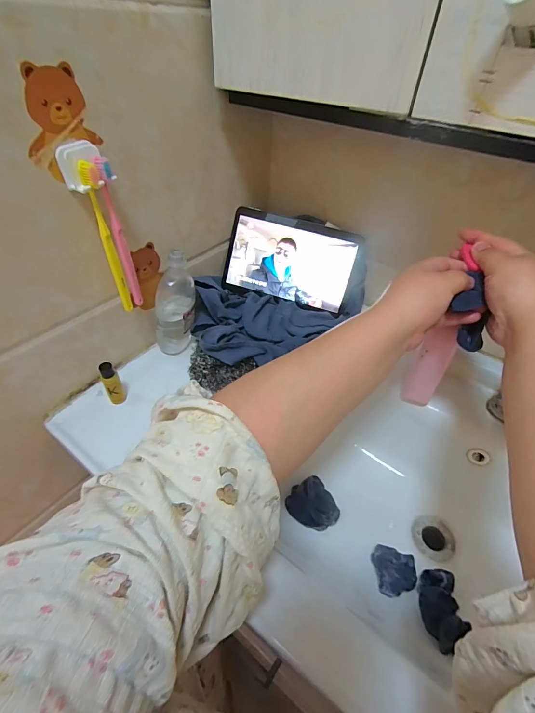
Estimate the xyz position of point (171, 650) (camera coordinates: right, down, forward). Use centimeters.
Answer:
(-5.4, 16.5, 19.6)

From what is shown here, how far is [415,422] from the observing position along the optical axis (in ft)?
1.793

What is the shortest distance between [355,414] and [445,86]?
1.408 feet

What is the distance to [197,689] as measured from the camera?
0.512 meters

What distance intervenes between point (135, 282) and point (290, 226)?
27.5 cm

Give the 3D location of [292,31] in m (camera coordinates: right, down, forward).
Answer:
(0.026, -0.340, 0.366)

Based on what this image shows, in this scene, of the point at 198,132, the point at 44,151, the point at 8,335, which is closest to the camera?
the point at 44,151

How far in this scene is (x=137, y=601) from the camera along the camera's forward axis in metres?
0.190

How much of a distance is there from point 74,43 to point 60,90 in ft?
0.134

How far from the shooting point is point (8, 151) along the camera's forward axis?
12.70 inches

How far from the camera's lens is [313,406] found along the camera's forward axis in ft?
1.001

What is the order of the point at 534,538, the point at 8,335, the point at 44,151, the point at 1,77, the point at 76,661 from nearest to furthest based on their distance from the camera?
the point at 76,661 < the point at 534,538 < the point at 1,77 < the point at 44,151 < the point at 8,335

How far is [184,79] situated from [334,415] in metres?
0.430

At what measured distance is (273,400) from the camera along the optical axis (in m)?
0.298

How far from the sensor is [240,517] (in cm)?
25.3

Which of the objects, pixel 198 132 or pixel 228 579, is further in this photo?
pixel 198 132

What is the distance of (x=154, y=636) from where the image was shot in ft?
0.628

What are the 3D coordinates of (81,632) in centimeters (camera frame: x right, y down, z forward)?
(-8.6, 12.8, 16.2)

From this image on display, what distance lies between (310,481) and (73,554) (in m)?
0.382

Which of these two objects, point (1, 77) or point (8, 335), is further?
point (8, 335)

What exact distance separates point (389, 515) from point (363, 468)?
7.5cm

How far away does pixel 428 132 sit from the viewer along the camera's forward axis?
1.169 feet

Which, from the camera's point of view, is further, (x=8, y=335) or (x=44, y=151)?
(x=8, y=335)
